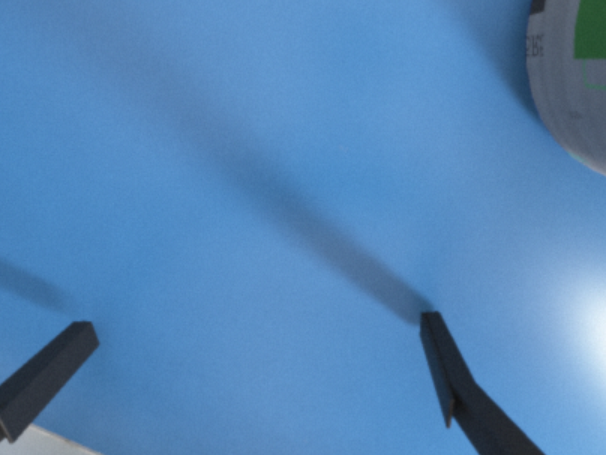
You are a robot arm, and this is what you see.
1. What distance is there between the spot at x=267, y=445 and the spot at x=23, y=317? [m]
0.10
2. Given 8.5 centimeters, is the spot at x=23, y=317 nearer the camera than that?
no
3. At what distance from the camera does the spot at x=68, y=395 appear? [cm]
15
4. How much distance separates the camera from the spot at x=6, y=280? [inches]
5
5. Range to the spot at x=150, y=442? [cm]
15
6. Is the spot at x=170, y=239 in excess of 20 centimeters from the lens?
no
